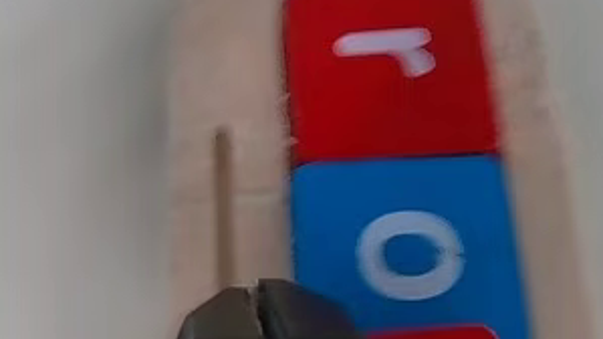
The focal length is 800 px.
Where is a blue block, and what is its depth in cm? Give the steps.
Pixel: (408, 241)
Opposite edges: (294, 267), (516, 259)
Size in the image = √((516 - 294)² + (267 - 259)²) = 222 px
Actual size ≈ 3.1 cm
Depth = focal length × actual size / size in the image = 800 × 3.1 / 222 = 11.2 cm
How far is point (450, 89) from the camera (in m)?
0.119
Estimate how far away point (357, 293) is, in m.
0.105
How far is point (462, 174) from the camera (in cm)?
11.4
